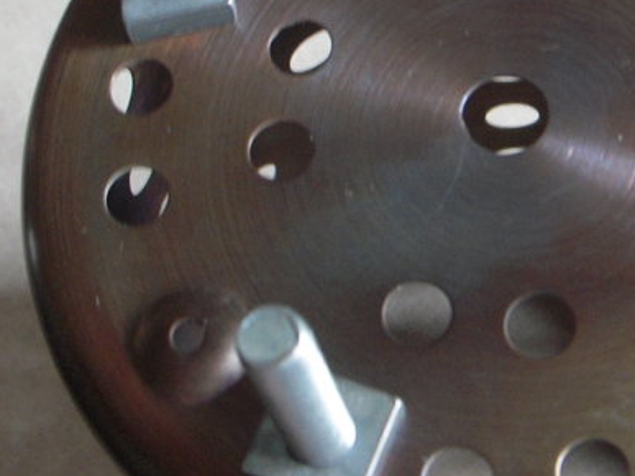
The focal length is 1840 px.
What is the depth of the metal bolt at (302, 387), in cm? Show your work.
Endpoints: (258, 307), (333, 466)
Actual span ≈ 1.7 cm
Span in the image = sqrt((333 - 258)^2 + (466 - 307)^2) = 176 px
Depth = focal length * actual span / span in the image = 1840 * 1.7 / 176 = 17.8 cm
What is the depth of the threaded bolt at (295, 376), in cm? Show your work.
Endpoints: (258, 307), (333, 466)
Actual span ≈ 1.7 cm
Span in the image = sqrt((333 - 258)^2 + (466 - 307)^2) = 176 px
Depth = focal length * actual span / span in the image = 1840 * 1.7 / 176 = 17.8 cm
